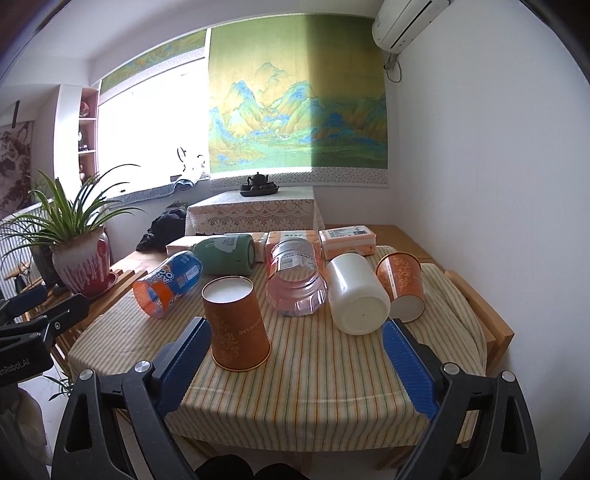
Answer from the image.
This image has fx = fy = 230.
Operator: distance from camera to the white cup at pixel [356, 299]?
Robot: about 9.5 in
Operator: distance from camera to the blue-orange cup at pixel [167, 282]?
Robot: about 11.9 in
Operator: distance from camera to the table at pixel [324, 373]?
Robot: about 8.5 in
Operator: distance from camera to the orange paper cup at pixel [236, 325]?
Robot: about 8.0 in
Operator: distance from camera to the spot at [343, 109]?
Robot: about 59.1 in
Operator: distance from camera to the spot at [254, 411]?
Robot: about 6.8 in
Operator: What distance is the green bottle at pixel [225, 254] from the camera at?
Robot: about 15.2 in
